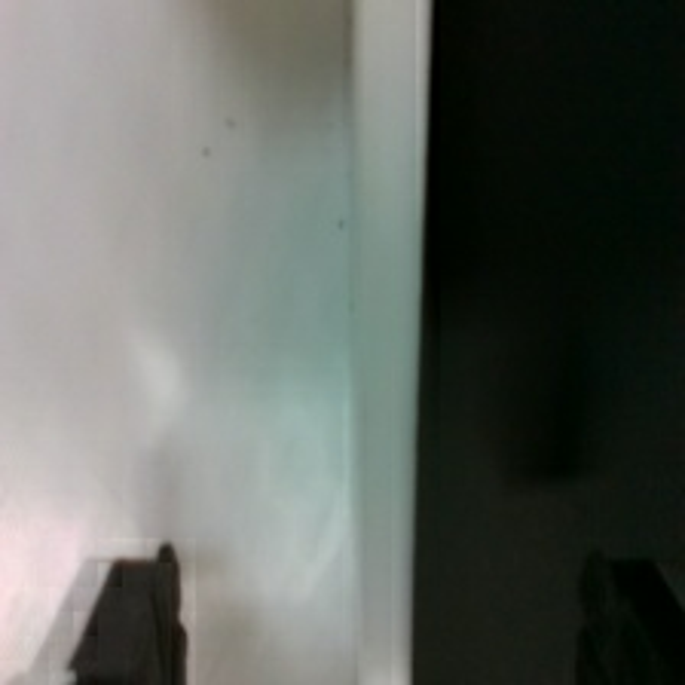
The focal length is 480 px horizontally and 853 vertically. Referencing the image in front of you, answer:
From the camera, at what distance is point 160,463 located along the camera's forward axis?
0.289 ft

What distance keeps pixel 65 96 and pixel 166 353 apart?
2.7 centimetres

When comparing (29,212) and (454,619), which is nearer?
(29,212)

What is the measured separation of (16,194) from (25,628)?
4.9 cm

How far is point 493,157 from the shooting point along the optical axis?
82 millimetres

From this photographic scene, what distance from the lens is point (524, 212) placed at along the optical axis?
0.084m

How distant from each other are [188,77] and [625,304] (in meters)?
0.079

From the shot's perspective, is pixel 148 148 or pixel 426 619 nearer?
pixel 148 148

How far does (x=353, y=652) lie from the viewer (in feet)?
0.324

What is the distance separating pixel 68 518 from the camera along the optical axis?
90mm

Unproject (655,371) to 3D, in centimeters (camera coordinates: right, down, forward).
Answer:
(5.9, 0.4, 9.2)

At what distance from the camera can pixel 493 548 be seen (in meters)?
0.095

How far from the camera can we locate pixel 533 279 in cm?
8.7

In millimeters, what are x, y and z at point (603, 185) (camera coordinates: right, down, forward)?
(45, -15, 84)

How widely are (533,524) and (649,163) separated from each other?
0.135 feet

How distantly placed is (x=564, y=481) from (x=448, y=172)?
42mm

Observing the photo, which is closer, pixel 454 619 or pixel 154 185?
pixel 154 185

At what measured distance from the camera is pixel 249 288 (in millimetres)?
82

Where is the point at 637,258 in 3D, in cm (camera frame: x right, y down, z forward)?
(5.2, -0.8, 8.8)

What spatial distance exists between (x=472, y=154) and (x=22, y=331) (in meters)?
0.077

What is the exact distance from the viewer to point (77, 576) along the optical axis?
92mm
